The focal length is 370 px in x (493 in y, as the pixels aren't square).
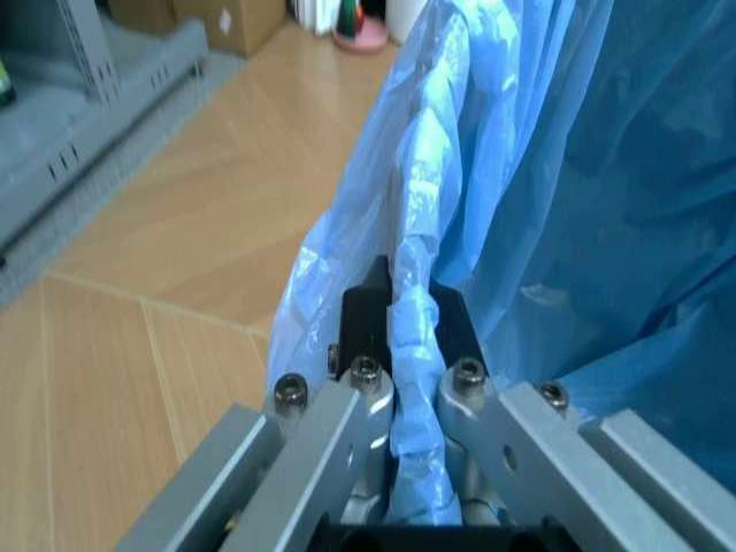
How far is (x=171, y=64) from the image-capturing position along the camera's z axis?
0.972 metres

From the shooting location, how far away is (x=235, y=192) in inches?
31.55

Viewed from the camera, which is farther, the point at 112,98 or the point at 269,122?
the point at 269,122

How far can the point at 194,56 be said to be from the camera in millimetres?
1066

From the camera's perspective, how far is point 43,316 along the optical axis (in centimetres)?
58.3

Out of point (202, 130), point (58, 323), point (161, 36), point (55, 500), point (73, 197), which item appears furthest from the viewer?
point (161, 36)

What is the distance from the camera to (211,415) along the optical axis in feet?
1.688

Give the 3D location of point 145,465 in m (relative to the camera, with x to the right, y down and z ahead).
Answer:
(-0.280, 0.179, 0.470)

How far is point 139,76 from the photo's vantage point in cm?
87.1

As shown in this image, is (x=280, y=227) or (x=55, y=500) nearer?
(x=55, y=500)

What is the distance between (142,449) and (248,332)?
187 millimetres

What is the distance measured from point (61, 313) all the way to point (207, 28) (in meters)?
0.863

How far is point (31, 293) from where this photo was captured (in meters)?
0.607

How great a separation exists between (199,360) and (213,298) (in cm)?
9.7

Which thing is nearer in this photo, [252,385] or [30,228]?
[252,385]

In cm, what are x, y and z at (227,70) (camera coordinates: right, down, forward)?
(-42.2, -47.7, 113.2)

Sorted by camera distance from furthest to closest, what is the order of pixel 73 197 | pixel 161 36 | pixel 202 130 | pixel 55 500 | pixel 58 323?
pixel 161 36 > pixel 202 130 > pixel 73 197 > pixel 58 323 > pixel 55 500

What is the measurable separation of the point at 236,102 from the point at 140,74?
23.3 centimetres

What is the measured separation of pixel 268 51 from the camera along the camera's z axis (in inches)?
48.82

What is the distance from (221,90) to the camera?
106.0 cm

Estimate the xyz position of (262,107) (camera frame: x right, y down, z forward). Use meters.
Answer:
(-0.281, -0.353, 1.023)

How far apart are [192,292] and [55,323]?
0.661 feet

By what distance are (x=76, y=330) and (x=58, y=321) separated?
0.036m
